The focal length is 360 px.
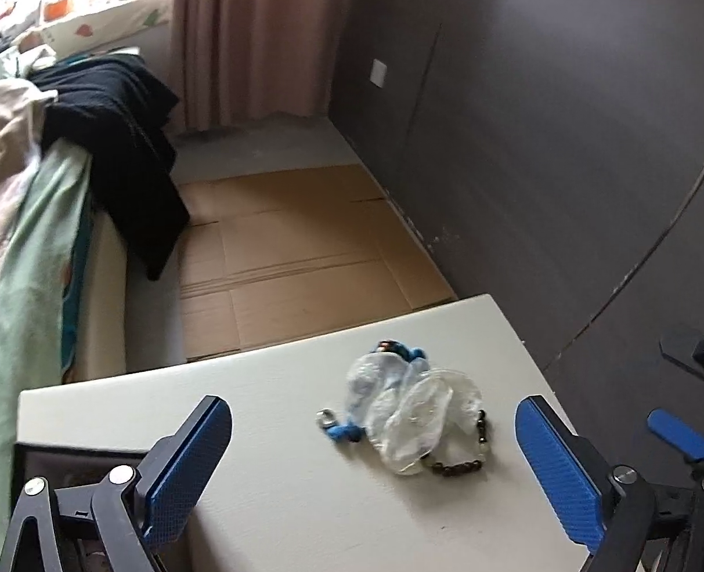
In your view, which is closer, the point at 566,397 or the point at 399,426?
the point at 399,426

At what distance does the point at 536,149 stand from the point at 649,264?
1.027 ft

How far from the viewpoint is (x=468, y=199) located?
0.824m

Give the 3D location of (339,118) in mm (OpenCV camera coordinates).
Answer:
(-63, -734, 1446)

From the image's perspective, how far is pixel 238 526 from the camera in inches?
6.95

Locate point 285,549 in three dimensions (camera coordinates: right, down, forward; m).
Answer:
(-0.043, 0.159, 0.171)

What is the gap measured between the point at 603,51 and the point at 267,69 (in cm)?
123.1

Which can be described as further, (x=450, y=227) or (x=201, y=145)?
(x=201, y=145)

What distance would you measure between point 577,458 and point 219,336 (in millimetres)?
784

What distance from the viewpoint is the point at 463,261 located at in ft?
2.897

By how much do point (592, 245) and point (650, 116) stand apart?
257 millimetres

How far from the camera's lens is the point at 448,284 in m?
0.962

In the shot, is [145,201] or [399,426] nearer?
[399,426]

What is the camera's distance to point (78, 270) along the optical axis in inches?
18.19

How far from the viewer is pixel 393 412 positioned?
8.68 inches

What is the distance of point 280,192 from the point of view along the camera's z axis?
113.5 cm

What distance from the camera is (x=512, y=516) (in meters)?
0.195
